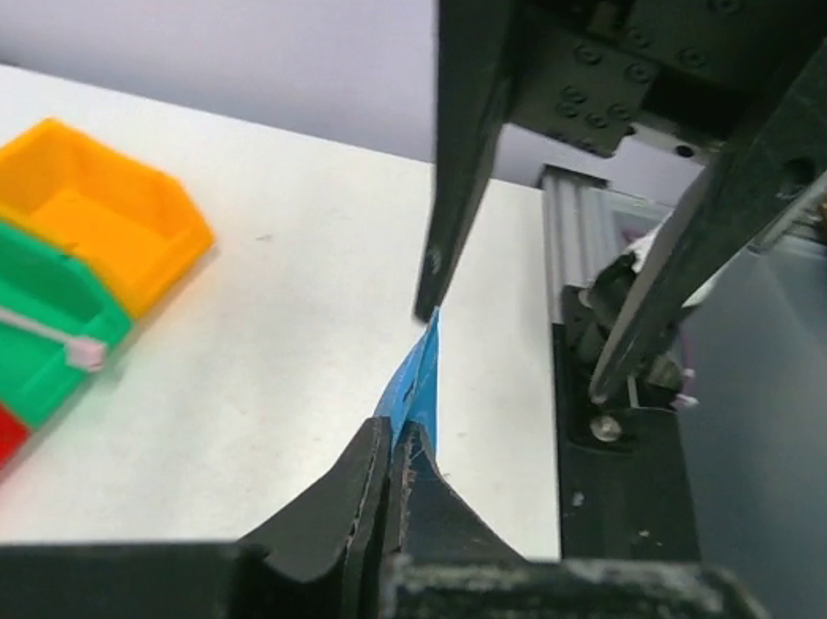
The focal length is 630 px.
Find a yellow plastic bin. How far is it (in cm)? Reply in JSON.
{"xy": [75, 193], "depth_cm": 62.5}
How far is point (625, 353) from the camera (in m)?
0.179
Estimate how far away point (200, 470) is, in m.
0.509
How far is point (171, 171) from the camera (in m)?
0.680
